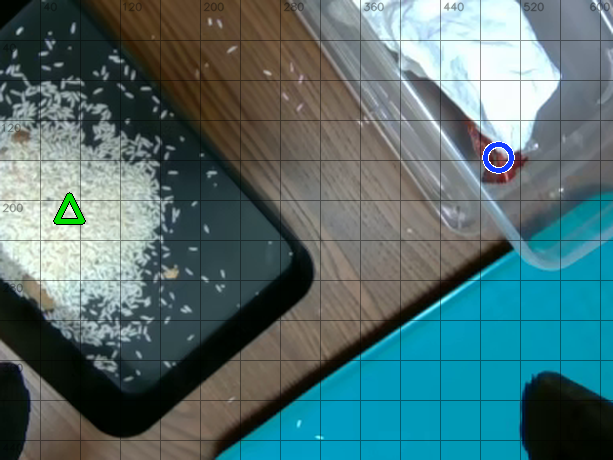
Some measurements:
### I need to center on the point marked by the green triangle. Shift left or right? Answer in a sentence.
With the gripper as reference, the point marked by the green triangle sits to the left.

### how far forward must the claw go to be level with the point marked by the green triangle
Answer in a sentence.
The point marked by the green triangle lies ahead of the gripper tips, along the gripper axis, by 9.8 in.

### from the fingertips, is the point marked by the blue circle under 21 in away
yes

